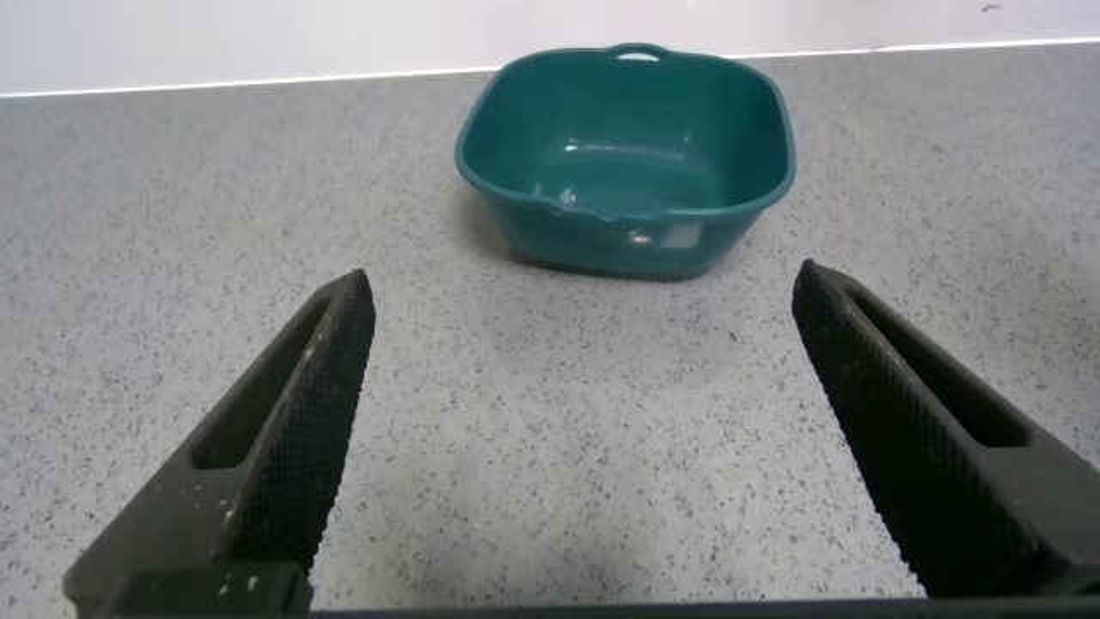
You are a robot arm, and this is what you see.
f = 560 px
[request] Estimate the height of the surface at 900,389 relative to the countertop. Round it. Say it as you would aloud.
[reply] Nineteen centimetres.
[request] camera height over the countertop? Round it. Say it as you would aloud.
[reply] Twenty-six centimetres.
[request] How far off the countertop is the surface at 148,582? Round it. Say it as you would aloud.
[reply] Twenty centimetres.
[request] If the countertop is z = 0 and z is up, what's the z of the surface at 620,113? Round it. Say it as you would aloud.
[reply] Four centimetres.
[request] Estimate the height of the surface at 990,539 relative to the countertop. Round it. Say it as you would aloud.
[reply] Nineteen centimetres.
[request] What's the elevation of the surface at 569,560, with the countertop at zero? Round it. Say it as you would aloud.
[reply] Zero centimetres.
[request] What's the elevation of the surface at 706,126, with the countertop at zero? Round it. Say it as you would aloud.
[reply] Three centimetres.
